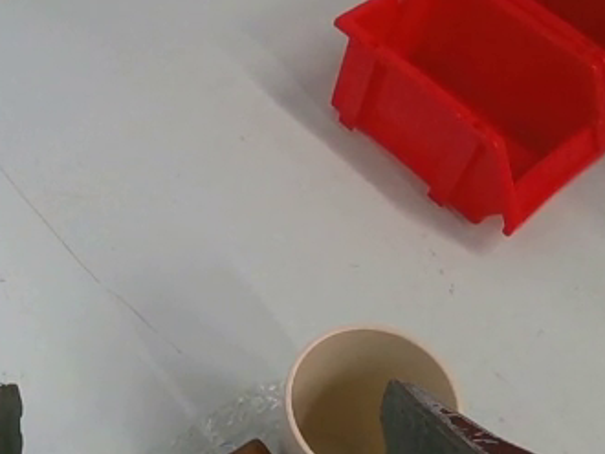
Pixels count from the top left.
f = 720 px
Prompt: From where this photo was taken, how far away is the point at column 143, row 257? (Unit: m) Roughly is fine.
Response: around 0.46 m

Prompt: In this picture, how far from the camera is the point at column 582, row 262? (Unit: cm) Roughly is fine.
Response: around 52 cm

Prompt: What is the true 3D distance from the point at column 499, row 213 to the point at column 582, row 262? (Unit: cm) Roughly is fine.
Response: around 8 cm

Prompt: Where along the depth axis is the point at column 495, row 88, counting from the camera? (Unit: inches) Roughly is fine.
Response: around 23 in

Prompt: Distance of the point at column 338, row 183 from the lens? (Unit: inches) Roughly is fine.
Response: around 21 in

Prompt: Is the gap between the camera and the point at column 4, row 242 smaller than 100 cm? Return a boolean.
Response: true

